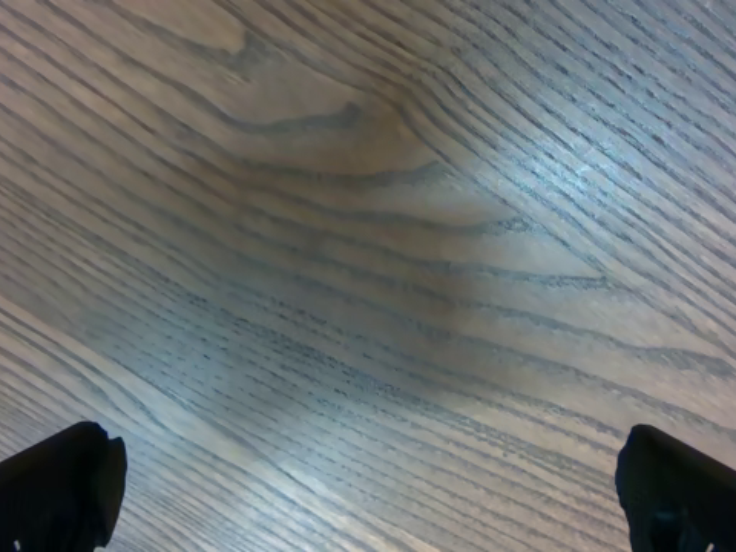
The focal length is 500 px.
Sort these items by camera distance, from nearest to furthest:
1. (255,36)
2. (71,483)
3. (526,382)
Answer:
(71,483) < (255,36) < (526,382)

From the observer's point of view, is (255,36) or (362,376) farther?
(362,376)

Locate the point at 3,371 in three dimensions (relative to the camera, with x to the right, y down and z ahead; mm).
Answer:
(-137, 36, 181)

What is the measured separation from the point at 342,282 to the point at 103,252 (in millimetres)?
82

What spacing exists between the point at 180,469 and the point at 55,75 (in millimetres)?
144

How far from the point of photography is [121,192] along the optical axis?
16.0cm

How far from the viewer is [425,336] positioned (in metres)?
0.168

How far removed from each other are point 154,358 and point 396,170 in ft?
0.354

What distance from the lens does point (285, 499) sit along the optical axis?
190 mm

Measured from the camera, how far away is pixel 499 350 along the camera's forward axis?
0.168 meters

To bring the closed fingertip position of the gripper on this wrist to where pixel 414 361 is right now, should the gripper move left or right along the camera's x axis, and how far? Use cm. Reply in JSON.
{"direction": "right", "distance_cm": 2.0}

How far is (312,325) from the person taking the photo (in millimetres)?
169

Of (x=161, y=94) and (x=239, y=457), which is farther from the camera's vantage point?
(x=239, y=457)

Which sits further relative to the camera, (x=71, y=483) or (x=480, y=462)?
(x=480, y=462)

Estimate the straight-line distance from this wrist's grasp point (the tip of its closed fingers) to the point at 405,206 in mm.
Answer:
84

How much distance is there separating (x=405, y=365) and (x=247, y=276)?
2.42 inches

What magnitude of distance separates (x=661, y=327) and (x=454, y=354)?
0.220 ft

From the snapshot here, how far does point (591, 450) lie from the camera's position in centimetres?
17.7

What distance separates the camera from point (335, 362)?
0.567ft

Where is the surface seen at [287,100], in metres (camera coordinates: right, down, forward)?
(-0.024, -0.053, 0.150)

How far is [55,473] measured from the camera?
81 mm

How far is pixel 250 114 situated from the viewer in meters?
0.151

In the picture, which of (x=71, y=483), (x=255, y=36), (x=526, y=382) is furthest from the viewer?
(x=526, y=382)

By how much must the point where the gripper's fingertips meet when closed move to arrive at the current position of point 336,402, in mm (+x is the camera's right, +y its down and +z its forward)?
(-8, 11, 82)

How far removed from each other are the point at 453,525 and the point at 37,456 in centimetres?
15.5

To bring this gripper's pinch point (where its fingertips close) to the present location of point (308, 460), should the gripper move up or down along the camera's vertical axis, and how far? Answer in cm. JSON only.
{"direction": "down", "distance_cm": 3.5}

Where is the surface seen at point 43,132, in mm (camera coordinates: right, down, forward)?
(-104, -46, 156)
